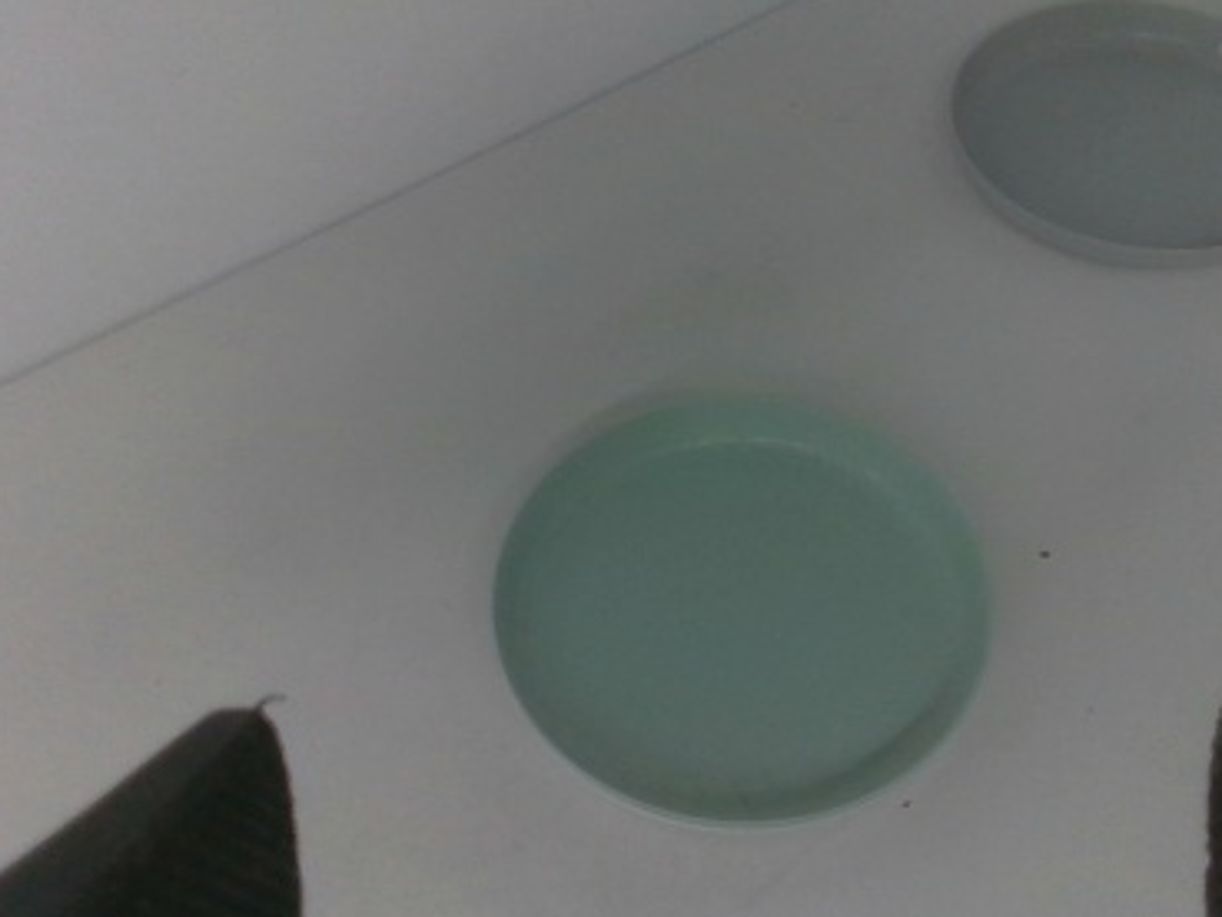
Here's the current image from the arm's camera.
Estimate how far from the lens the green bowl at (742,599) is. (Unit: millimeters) 592
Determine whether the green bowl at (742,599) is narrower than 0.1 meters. No
